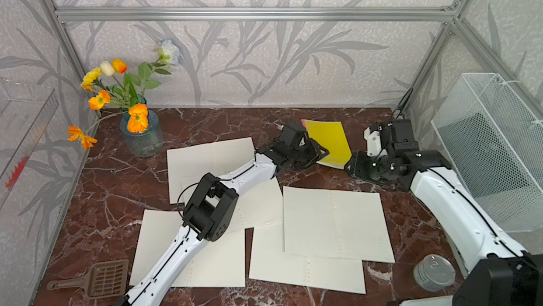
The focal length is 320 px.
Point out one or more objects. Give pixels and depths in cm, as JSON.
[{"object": "purple notebook green spine", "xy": [341, 224], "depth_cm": 92.9}, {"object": "brown slotted spatula", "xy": [120, 269], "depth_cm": 84.7}, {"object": "glass vase with flowers", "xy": [116, 88], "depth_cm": 95.9}, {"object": "white wire mesh basket", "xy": [529, 188], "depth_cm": 60.7}]
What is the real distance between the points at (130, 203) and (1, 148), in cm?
36.2
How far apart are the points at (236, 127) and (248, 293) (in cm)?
56.4
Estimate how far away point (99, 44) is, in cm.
106.1
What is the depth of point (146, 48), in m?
1.074
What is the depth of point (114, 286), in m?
0.824
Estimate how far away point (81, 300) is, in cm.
80.9
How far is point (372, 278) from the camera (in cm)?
83.9
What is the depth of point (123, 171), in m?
1.053
